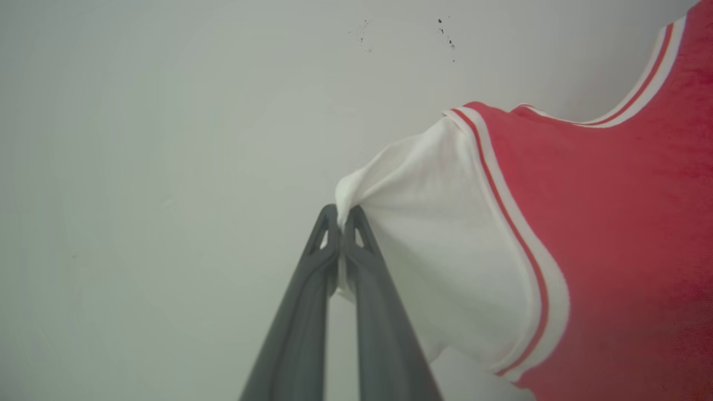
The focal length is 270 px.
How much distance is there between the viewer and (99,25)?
24.9 centimetres

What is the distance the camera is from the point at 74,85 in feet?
0.82

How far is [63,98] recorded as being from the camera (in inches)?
9.80

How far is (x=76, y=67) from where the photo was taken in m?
0.25

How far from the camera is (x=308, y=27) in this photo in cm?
27.0

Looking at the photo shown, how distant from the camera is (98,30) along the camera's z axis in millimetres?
249

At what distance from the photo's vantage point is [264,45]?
0.880 ft
